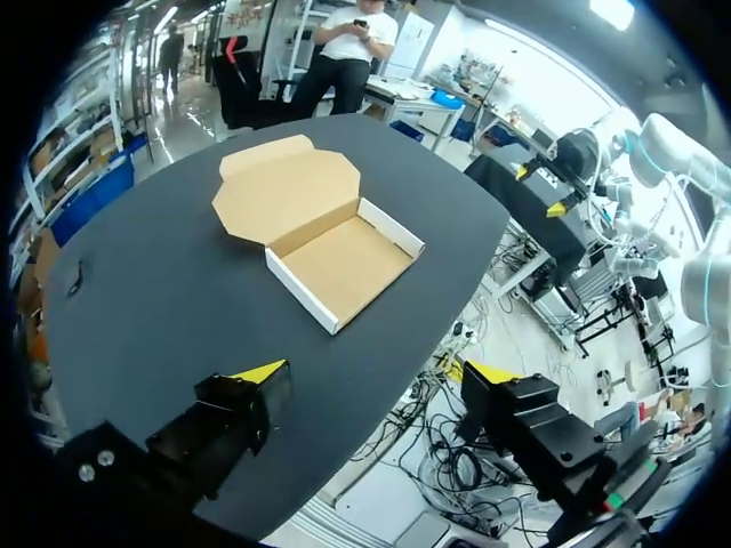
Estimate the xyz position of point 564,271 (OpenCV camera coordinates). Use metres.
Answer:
(1.005, -0.060, 0.999)

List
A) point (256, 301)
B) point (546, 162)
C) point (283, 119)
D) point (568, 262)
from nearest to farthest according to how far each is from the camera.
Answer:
point (256, 301)
point (546, 162)
point (568, 262)
point (283, 119)

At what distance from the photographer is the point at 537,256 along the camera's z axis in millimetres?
1160

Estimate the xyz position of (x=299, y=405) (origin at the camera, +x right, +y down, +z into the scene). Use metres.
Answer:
(-0.089, 0.144, 0.244)

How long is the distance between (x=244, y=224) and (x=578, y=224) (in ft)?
5.135

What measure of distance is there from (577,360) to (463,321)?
1.346 metres

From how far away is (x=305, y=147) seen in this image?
15.27 inches

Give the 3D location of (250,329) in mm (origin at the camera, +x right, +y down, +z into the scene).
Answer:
(-160, 60, 273)

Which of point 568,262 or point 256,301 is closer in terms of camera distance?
point 256,301

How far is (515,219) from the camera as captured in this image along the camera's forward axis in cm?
106.0

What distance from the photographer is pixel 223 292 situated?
28.5 cm

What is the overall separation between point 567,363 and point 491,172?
5.305 feet

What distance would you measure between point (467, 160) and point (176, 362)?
351.9cm

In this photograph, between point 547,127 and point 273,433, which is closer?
point 273,433

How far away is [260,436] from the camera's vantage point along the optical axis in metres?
0.070

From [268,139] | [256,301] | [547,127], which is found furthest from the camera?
[547,127]

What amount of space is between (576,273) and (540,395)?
221.5cm

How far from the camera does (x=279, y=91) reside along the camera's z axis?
138.4cm

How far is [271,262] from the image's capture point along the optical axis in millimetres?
307

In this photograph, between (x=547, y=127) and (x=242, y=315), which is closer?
(x=242, y=315)

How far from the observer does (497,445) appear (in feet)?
0.214

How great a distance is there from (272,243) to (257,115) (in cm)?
168.3

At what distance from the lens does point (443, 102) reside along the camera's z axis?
1512 millimetres
